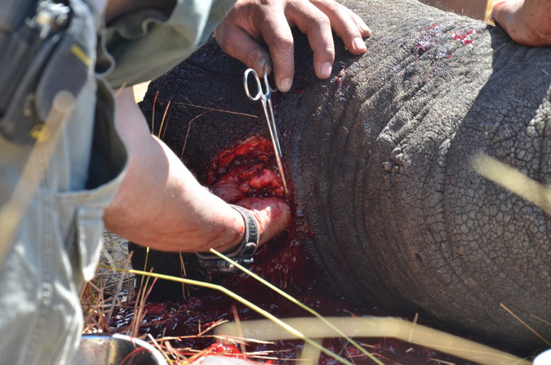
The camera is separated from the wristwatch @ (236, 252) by 1140 millimetres.
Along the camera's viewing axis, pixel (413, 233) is 1144 millimetres out.
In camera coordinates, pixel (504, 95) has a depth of 1112 millimetres.
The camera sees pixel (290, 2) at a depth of 1275 millimetres.
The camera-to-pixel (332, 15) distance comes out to 1272 millimetres.
